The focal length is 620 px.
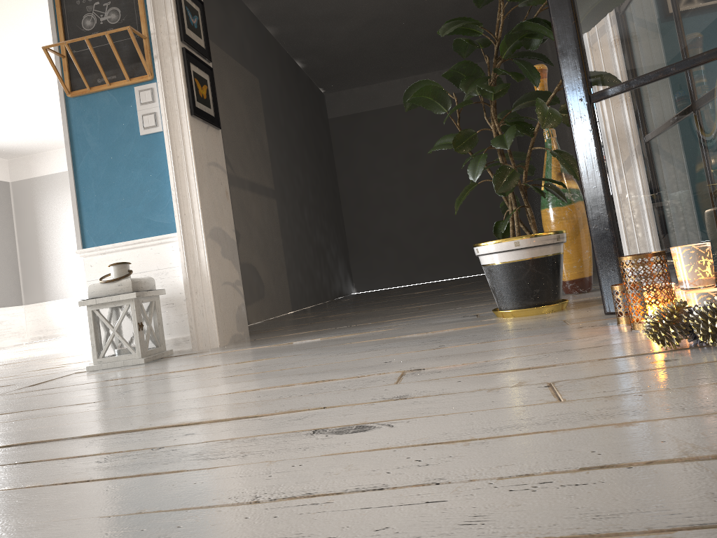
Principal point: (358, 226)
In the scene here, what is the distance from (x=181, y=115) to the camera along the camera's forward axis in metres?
3.14

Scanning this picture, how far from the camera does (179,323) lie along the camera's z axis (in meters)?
3.11

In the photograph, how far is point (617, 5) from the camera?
5.82 feet

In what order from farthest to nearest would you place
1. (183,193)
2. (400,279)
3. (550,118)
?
(400,279)
(183,193)
(550,118)

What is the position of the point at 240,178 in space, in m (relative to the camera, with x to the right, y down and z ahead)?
(-0.96, -0.39, 5.04)

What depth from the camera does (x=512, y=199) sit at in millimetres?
2422

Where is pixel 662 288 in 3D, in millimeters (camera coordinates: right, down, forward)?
(732, 149, 1495)

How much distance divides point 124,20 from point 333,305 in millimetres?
3474

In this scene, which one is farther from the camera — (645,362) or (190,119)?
(190,119)

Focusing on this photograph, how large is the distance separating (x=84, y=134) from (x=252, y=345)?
4.77 feet

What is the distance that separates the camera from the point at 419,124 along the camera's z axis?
9008 millimetres

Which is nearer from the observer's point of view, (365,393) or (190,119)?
(365,393)

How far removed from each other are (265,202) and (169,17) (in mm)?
2564

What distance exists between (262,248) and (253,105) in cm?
138

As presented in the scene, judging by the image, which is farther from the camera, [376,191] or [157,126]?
[376,191]

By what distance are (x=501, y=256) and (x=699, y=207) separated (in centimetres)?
79

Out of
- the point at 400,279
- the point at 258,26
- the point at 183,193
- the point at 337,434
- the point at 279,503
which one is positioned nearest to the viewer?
the point at 279,503

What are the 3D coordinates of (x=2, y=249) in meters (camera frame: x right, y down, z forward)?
(-5.59, 0.35, 9.72)

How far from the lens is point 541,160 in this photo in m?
6.65

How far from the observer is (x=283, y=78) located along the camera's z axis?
7.00m

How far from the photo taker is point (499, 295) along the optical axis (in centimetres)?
237

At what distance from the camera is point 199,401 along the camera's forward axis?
1.50 meters

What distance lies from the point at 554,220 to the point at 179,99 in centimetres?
194
